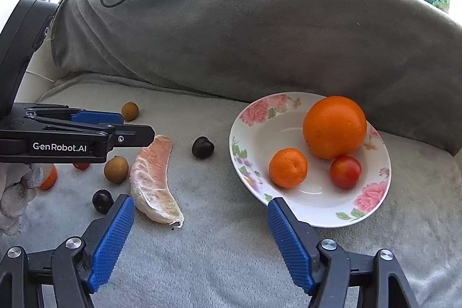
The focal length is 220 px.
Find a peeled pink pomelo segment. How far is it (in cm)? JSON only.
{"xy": [151, 184], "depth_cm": 20.5}
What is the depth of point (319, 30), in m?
0.195
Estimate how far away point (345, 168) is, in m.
0.175
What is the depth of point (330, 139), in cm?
18.4
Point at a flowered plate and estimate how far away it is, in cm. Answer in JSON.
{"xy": [255, 145], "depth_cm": 22.6}
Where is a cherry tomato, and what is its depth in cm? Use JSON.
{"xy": [345, 172], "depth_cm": 17.3}
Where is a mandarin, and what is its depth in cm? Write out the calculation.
Location: (288, 167)
Endpoints: (288, 147), (288, 189)
Size in the image = 189 - 147 = 42 px
Physical size: about 3.7 cm
Distance from the camera = focal length * physical size / size in the image = 220 * 3.7 / 42 = 19.4 cm
